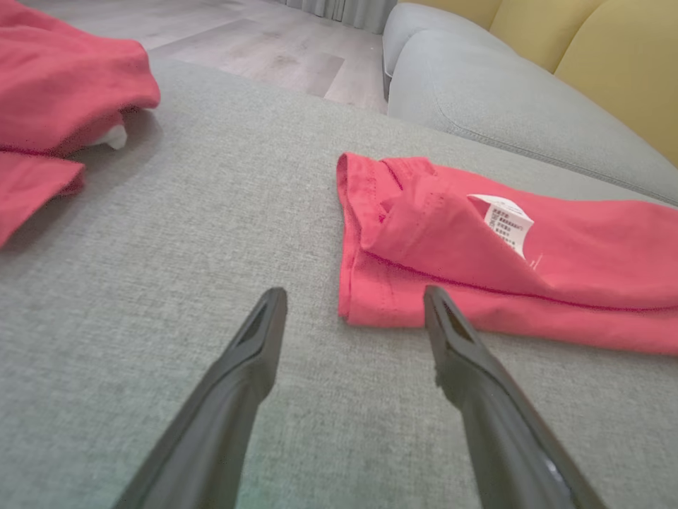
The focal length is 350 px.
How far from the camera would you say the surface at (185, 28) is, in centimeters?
180.4

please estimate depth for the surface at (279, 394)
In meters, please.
0.111

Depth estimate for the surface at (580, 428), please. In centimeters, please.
12.2

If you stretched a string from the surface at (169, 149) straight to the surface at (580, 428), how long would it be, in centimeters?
23.7

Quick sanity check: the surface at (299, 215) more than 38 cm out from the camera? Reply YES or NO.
NO.

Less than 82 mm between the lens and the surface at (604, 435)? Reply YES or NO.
NO.

